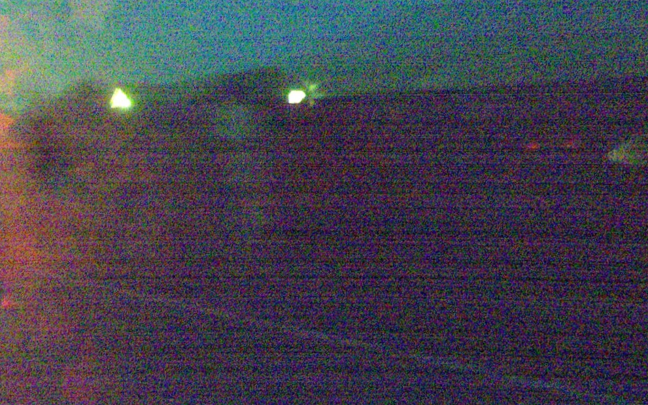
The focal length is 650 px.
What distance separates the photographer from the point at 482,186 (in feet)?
22.9

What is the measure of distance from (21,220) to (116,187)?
330 cm

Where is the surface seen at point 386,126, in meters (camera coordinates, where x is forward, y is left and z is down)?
(7.60, -0.72, -0.86)

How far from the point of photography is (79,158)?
38.6 ft

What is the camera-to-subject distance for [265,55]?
871 centimetres

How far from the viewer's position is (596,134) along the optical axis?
621 centimetres

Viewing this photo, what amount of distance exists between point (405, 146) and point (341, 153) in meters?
0.88

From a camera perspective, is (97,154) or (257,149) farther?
(97,154)

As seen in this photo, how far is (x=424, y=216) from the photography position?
737 centimetres

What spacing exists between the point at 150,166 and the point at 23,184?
178 inches

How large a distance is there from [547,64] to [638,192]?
55.8 inches

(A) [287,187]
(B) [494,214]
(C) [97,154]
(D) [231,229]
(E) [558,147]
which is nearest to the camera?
(E) [558,147]

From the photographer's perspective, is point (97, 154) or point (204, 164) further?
point (97, 154)

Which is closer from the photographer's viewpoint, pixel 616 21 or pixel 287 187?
pixel 616 21

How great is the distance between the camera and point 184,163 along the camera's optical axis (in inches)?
387

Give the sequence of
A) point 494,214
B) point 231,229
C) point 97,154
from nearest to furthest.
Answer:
1. point 494,214
2. point 231,229
3. point 97,154

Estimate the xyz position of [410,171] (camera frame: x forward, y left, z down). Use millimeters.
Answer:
(7447, -972, -352)

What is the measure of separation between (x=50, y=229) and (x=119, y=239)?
72.5 inches

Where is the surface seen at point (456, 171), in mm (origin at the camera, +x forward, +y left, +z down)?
(7064, -1407, -330)

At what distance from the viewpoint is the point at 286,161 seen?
8.60 m

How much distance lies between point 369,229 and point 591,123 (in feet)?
8.89

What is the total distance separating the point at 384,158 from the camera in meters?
7.67

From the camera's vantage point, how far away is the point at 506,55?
6698mm
